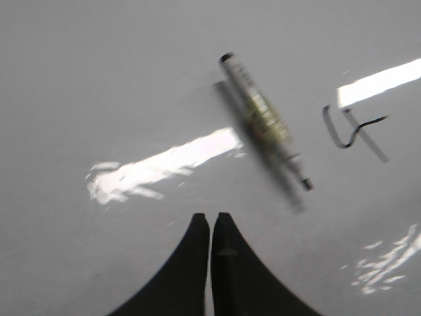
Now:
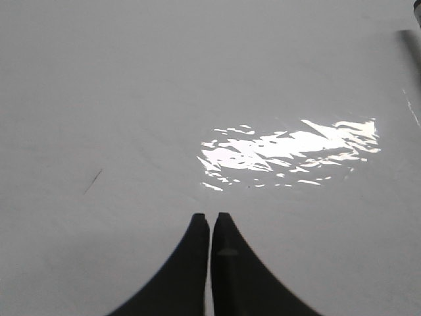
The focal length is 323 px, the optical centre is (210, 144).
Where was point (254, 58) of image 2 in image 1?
[81, 128]
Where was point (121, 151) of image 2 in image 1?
out of view
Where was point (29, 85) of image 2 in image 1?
out of view
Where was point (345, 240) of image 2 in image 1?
hidden
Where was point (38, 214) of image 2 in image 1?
out of view
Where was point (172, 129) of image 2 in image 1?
out of view
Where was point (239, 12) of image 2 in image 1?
[57, 79]
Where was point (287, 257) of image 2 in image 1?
out of view
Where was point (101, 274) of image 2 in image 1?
out of view
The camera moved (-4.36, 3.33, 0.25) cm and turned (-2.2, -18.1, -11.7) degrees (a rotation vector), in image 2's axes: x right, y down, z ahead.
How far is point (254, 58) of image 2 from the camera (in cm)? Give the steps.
Match in image 1: (81, 128)
Lens distortion: small
Corrected for the turn = (81, 128) rotated by (2.2, 18.1, 11.7) degrees = (195, 103)
Disparity in x = 195 - 254 = -59 px
Pixels from centre = 195 - 210 = -15 px
Depth = (focal length · move right - pixels from centre · move ahead) / disparity = (323 · (-4.36) - (-15) · 0.25) / (-59) = (-1408.28 - (-3.75)) / (-59) = -1404.53 / (-59) = 23.8 cm
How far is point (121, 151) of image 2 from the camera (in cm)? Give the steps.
Match in image 1: out of view, so can't triangulate
Estimated depth ≈ 20.6 cm
